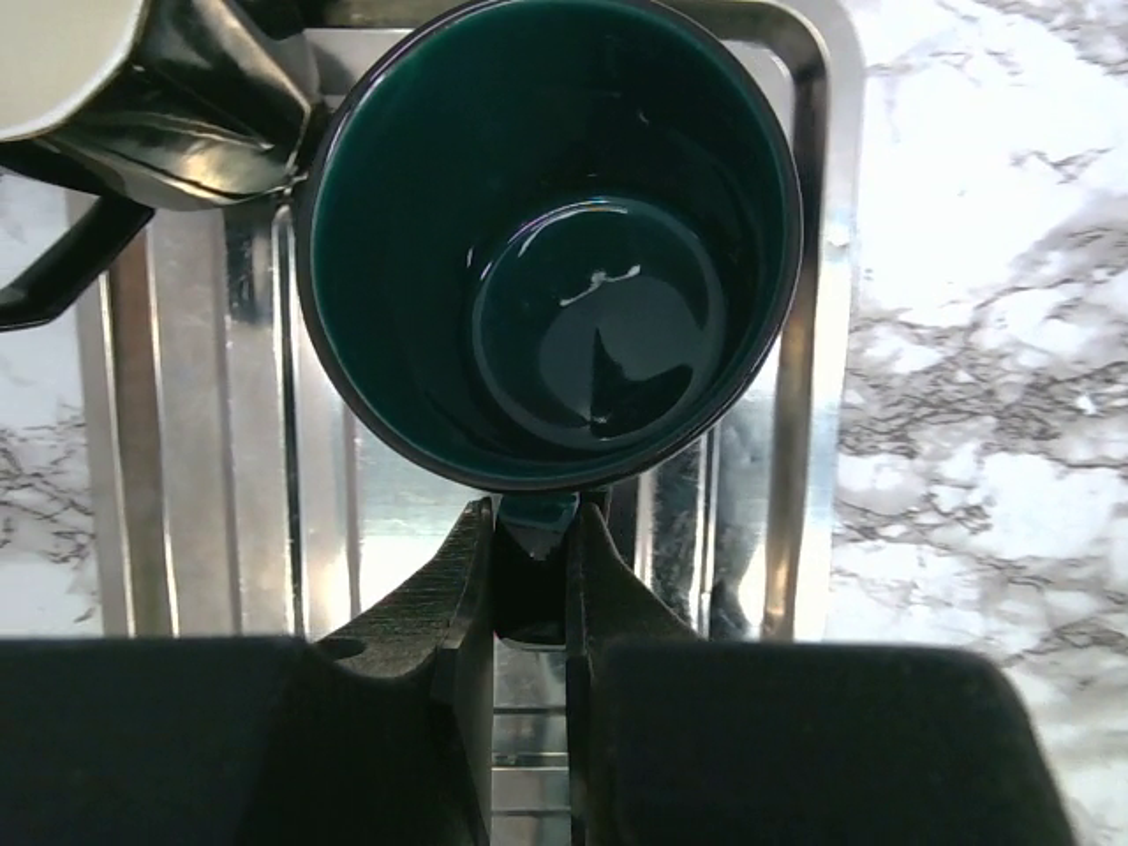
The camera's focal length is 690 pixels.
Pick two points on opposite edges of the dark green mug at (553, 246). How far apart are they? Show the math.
Actual size: about 8.6 cm
Edges: (298, 246), (799, 246)
Size in the image = 799 - 298 = 501 px
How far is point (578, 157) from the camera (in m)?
0.150
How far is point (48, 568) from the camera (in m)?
0.252
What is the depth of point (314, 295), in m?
0.122
